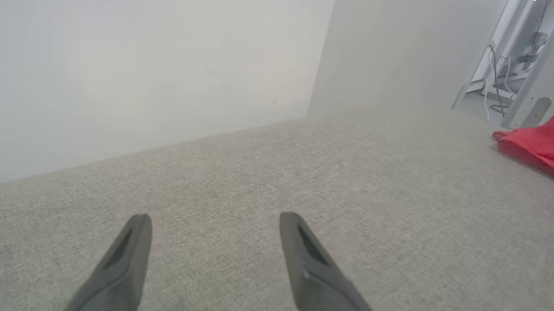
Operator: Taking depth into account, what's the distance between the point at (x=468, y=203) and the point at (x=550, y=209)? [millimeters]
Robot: Roughly 68 mm.
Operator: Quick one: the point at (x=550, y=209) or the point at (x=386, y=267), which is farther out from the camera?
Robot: The point at (x=550, y=209).
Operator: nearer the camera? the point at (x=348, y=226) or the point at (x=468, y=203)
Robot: The point at (x=348, y=226).
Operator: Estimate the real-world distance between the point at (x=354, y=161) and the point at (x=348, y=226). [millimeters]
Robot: Roughly 87 mm.
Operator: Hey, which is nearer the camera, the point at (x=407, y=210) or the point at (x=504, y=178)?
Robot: The point at (x=407, y=210).
